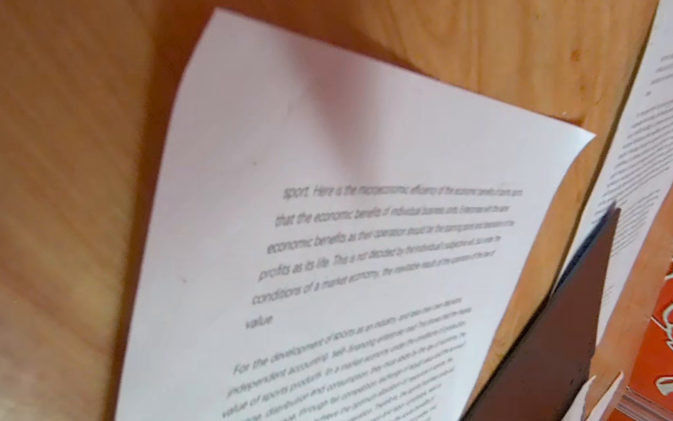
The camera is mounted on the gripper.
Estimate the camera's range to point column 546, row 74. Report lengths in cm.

about 19.0 cm

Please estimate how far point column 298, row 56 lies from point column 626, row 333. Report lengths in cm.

about 66.4 cm

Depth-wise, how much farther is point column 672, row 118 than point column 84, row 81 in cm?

about 28.9 cm

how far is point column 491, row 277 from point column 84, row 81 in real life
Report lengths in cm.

about 19.7 cm

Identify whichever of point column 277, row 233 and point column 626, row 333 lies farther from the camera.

point column 626, row 333

